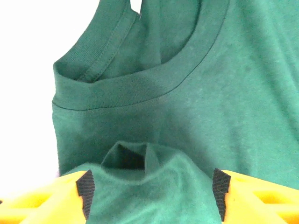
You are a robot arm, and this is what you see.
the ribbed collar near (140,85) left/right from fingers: 11mm left
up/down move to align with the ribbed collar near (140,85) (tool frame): 21mm up
